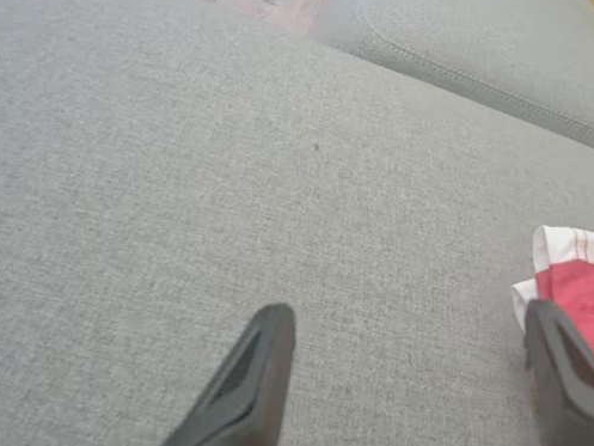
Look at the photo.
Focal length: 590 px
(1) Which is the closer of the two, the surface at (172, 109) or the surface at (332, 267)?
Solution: surface at (332, 267)
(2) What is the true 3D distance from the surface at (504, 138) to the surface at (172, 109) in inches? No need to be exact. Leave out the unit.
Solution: 9
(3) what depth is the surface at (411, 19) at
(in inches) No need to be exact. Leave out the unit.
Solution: 26
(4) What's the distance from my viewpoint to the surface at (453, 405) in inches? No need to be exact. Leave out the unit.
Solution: 8
